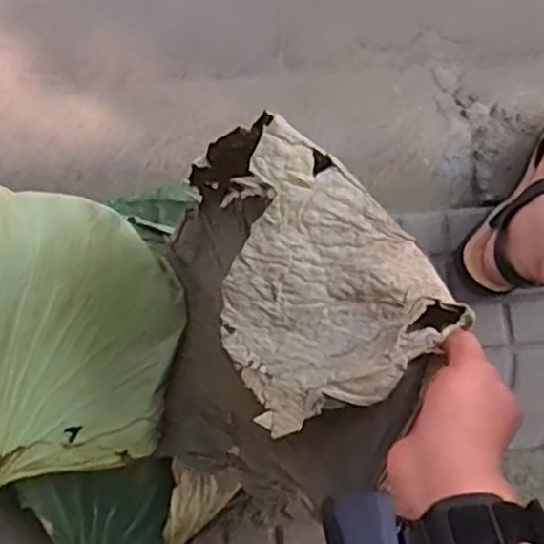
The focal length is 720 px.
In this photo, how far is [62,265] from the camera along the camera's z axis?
0.580 m

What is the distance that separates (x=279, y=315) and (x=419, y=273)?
0.306ft

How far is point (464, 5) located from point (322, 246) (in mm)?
642

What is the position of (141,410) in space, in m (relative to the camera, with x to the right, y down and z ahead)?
(-0.111, 0.118, 0.611)

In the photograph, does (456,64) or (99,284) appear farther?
(456,64)

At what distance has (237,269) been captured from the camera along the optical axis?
422mm

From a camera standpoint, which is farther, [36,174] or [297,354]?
[36,174]

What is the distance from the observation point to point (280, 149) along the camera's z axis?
1.277 feet

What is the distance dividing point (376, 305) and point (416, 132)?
0.385 metres

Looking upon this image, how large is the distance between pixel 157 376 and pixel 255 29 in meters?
0.480

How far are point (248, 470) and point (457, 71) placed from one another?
556 millimetres

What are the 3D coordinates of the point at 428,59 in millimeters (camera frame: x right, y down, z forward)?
(192, -260, 877)

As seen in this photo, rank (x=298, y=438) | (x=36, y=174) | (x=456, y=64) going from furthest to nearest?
(x=456, y=64) → (x=36, y=174) → (x=298, y=438)

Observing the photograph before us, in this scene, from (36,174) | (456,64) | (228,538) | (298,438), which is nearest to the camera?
(298,438)

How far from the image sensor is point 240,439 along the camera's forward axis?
564 millimetres

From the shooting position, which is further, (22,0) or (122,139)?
(22,0)

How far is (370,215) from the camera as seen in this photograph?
1.416ft

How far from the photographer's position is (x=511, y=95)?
81.3 centimetres

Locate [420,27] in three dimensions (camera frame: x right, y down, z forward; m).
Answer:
(0.190, -0.314, 0.916)

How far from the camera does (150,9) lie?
0.866m

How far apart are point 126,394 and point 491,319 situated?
1.223 feet

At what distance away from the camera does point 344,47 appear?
0.901 metres

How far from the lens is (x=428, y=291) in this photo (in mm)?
454
